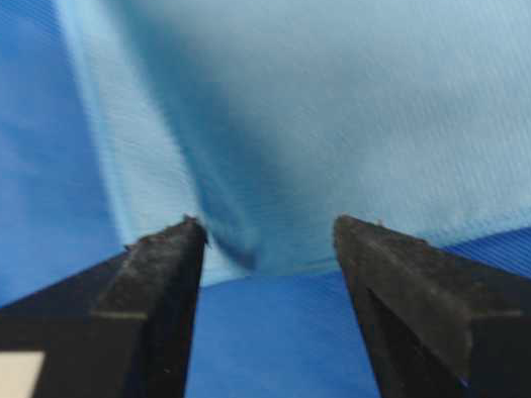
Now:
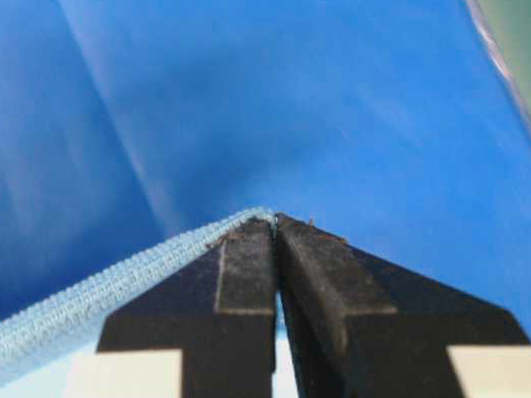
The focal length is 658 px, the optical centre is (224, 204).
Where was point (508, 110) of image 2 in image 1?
out of view
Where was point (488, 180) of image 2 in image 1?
out of view
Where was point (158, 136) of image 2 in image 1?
out of view
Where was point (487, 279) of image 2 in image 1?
out of view
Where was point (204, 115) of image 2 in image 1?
out of view
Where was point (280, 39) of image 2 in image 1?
out of view
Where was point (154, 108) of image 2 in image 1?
out of view
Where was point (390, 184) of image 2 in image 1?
out of view
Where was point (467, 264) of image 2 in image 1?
out of view
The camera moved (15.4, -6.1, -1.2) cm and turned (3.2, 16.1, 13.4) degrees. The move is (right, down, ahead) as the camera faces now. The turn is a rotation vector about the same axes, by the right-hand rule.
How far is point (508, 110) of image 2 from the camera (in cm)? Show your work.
Match in image 1: out of view, so can't triangulate
Estimated depth ≈ 28.8 cm
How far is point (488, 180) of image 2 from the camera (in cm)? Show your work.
Match in image 1: out of view, so can't triangulate
Estimated depth ≈ 28.1 cm
